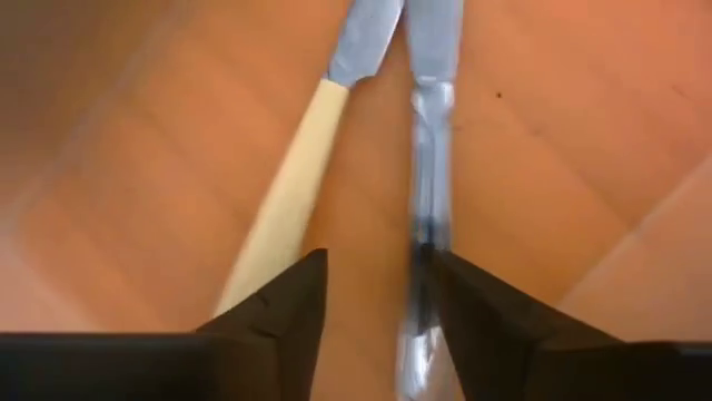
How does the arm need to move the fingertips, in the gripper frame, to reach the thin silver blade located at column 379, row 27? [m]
Left by 0.002 metres; up by 0.068 metres; forward by 0.029 metres
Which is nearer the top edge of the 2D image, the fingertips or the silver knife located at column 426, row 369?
The fingertips
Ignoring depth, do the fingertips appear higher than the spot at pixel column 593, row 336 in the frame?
Yes
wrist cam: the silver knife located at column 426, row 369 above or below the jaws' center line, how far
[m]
Down by 0.037 metres
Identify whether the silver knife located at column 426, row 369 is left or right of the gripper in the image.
Right
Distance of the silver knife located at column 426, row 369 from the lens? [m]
Approximately 0.118 metres
